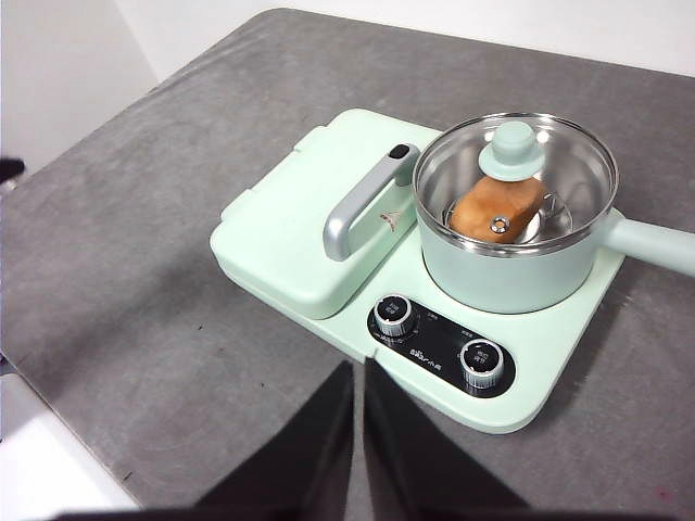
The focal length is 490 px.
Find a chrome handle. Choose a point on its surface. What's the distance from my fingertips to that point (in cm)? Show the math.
Where the fingertips would meet: at (360, 376), depth ≈ 12.3 cm
Chrome handle: at (396, 165), depth ≈ 46.3 cm
Ahead = object depth − fingertip depth = 46.3 − 12.3 = 34.0 cm
Right of the fingertips ≈ 3.7 cm
Down from the fingertips ≈ -11.8 cm
Straight-line distance = √(ahead² + right² + down²) = √(34.0² + 3.7² + (-11.8)²) = 36.2 cm
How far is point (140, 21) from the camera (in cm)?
138.5
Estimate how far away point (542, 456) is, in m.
0.40
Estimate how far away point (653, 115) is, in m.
0.62
